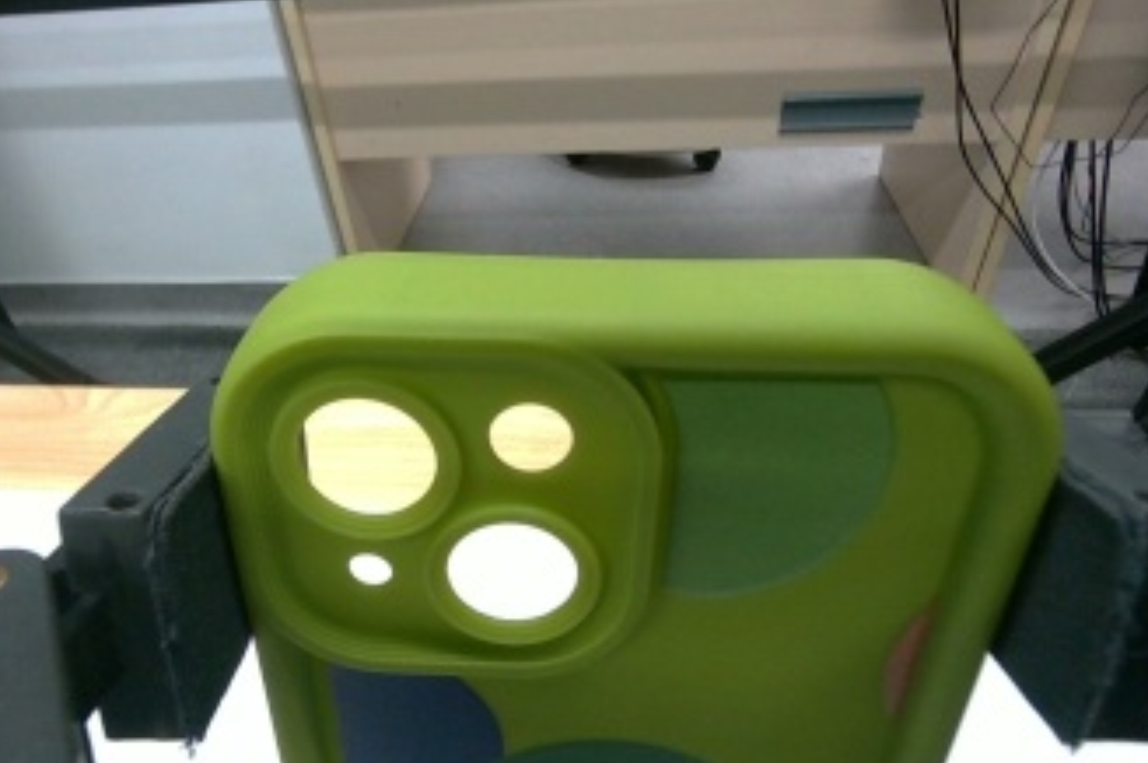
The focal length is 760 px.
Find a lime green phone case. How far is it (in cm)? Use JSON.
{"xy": [635, 491], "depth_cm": 7.5}
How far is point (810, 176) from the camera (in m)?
1.88
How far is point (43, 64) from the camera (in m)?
1.31
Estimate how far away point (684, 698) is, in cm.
8.7
